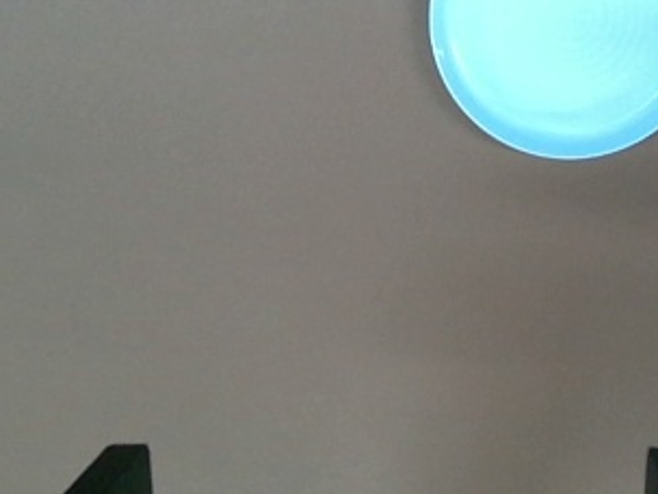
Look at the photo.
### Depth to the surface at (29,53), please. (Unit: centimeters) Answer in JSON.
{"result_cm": 60.7}

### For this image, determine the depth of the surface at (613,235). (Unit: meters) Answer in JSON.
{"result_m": 0.575}

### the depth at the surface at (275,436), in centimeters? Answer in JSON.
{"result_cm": 68.6}

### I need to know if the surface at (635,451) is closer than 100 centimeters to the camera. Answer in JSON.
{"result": true}

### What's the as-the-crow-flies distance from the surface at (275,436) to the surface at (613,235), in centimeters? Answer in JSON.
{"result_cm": 30.7}

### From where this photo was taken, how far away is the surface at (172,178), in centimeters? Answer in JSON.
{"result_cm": 62.2}

